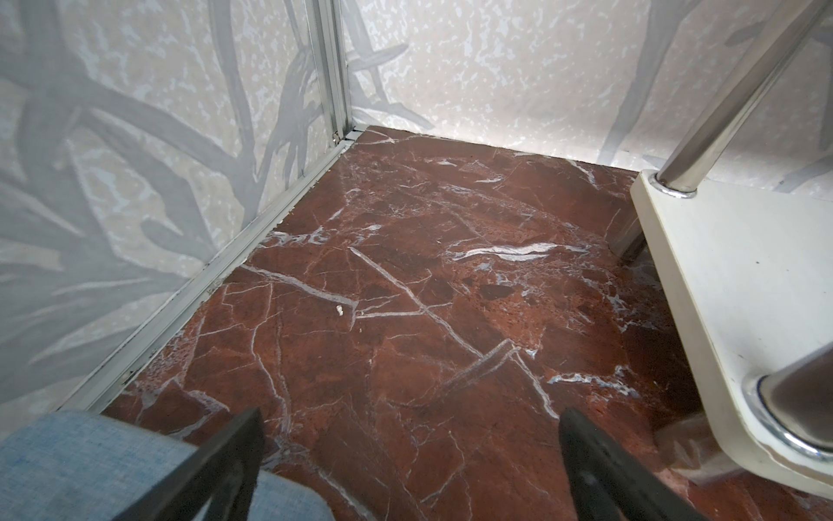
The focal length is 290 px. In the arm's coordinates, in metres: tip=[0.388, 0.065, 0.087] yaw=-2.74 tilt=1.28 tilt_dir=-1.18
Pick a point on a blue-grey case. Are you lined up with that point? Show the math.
Blue-grey case: at (90, 460)
Spot straight below the gripper: (409, 487)
Offset right in the picture ≈ -0.132 m
Offset up in the picture ≈ 0.003 m
Picture right, in the arm's axes = (cos(yaw), sin(yaw)) = (cos(-2.74), sin(-2.74)) = (-0.920, -0.391)
Picture up, in the arm's axes = (-sin(yaw), cos(yaw)) = (0.391, -0.920)
Move = offset right * picture right + offset up * picture up = -0.132 * (-0.920, -0.391) + 0.003 * (0.391, -0.920) = (0.123, 0.049) m
New position = tip + move = (0.388, 0.065) + (0.123, 0.049) = (0.511, 0.114) m
Distance to move = sqrt(0.123^2 + 0.049^2) = 0.132 m
Lined up (within 0.02 m)? 0.132 >= 0.02, so no
